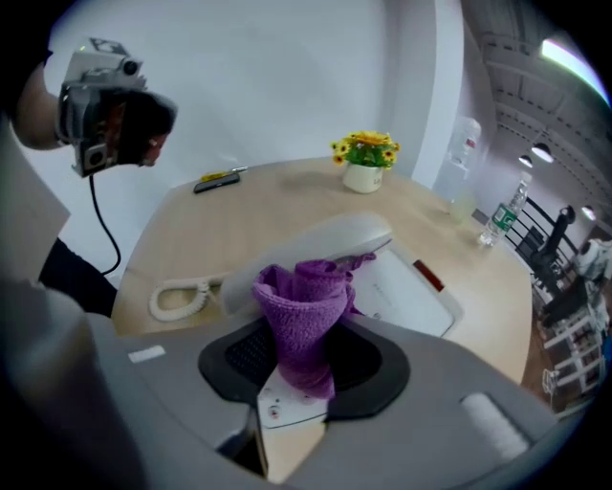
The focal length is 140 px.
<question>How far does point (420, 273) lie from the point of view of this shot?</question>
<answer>4.7 in</answer>
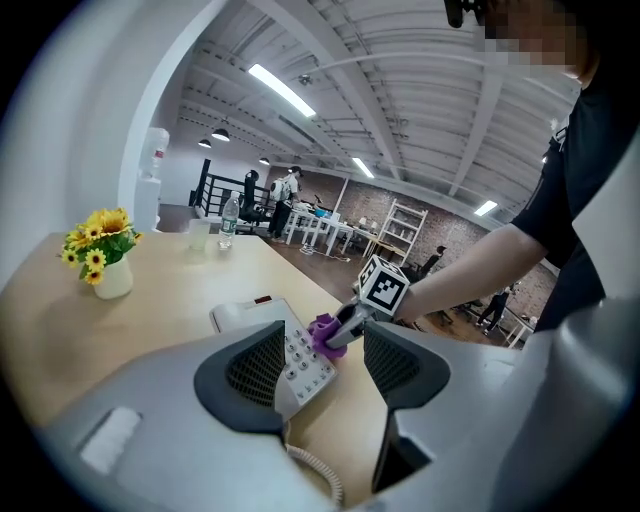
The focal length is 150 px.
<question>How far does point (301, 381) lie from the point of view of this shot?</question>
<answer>7.9 in</answer>
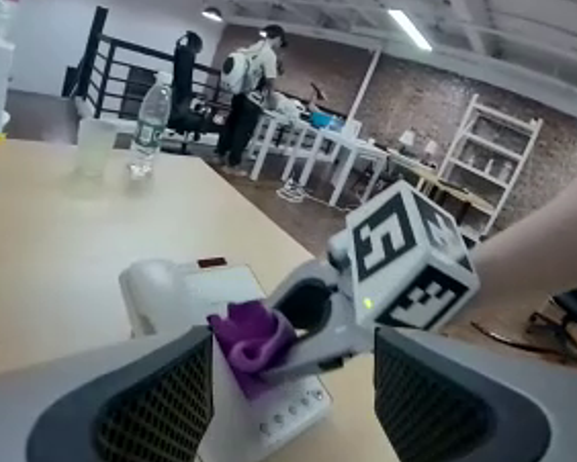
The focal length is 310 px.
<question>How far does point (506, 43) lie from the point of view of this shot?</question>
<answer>134.7 in</answer>
